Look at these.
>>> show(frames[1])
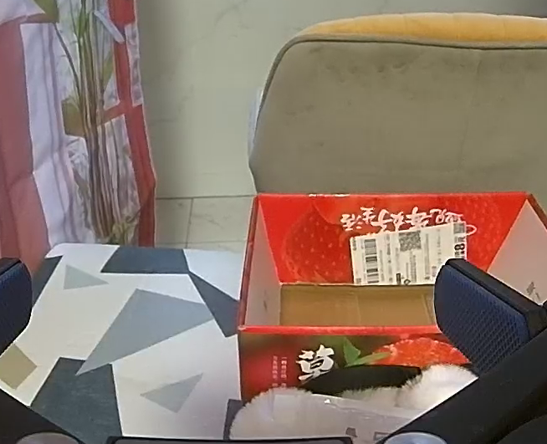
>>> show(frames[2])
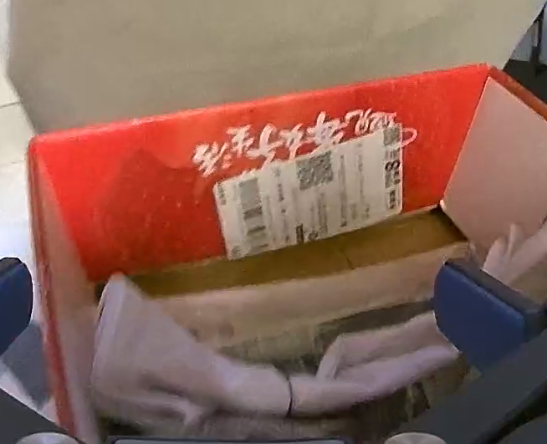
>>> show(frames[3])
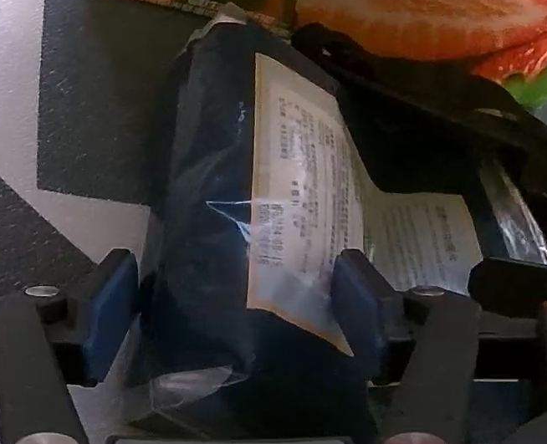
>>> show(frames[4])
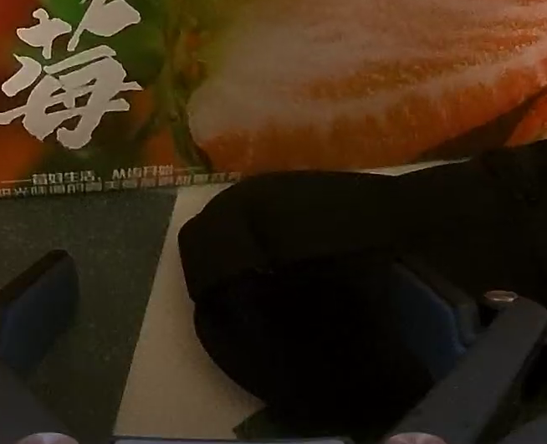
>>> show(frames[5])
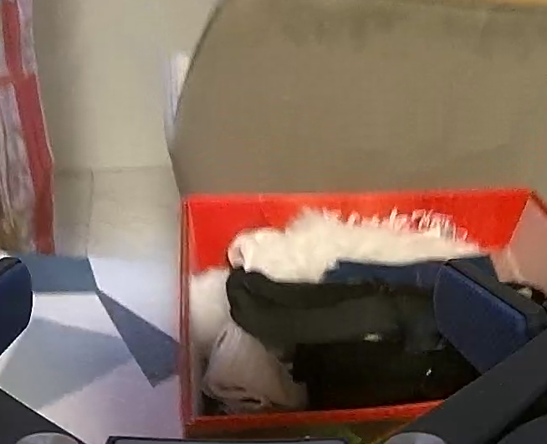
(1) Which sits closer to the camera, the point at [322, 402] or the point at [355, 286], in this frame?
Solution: the point at [322, 402]
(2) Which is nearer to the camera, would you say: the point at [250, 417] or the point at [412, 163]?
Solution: the point at [250, 417]
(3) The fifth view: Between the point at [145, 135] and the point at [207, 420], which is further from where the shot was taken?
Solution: the point at [145, 135]
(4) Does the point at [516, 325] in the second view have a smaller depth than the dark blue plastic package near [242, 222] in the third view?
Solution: yes
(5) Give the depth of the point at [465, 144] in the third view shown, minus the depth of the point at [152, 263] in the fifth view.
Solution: -366 millimetres
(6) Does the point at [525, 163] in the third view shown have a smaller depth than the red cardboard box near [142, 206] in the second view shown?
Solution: yes
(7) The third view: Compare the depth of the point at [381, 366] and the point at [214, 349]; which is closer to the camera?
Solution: the point at [381, 366]
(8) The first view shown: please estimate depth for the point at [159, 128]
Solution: 1939 millimetres
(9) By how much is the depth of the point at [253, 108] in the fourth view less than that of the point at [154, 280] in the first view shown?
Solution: 574 millimetres
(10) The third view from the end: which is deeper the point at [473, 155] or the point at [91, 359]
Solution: the point at [473, 155]
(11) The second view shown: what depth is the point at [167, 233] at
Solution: 386 millimetres
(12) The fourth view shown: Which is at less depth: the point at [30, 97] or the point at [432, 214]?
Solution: the point at [30, 97]
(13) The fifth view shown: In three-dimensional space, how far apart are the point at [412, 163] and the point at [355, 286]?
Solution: 168 millimetres
